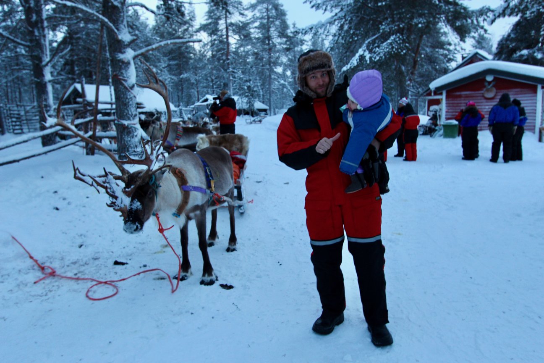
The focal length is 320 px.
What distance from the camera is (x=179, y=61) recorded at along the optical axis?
140 ft

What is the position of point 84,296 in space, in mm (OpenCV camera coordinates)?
(-1890, 1155, 3268)

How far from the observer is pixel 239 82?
38.2 m

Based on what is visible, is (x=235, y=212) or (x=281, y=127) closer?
(x=281, y=127)

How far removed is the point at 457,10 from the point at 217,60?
25.2 metres

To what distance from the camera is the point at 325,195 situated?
2336 mm

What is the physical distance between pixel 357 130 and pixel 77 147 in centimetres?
924

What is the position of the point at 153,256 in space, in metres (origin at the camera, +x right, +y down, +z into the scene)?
(-1.54, 0.97, 4.21)

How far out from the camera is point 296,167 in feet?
7.84

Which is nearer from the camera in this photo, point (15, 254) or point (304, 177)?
point (15, 254)

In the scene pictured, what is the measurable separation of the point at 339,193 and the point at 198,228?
195cm

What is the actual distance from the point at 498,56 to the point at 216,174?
76.2 feet

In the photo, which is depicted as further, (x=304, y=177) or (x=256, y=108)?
(x=256, y=108)

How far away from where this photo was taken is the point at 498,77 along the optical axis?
1505 cm

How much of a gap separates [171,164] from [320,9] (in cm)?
1899

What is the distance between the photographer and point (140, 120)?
28.0 feet

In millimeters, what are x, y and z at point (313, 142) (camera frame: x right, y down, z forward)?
(287, -267, 2234)

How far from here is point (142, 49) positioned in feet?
20.5

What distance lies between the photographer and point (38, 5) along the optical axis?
27.1 feet

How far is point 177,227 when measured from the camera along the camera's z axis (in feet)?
16.6

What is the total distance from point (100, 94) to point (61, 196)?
2166 centimetres

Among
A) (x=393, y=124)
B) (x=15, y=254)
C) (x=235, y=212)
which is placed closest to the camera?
(x=393, y=124)

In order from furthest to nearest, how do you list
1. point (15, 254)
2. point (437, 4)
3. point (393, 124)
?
point (437, 4)
point (15, 254)
point (393, 124)
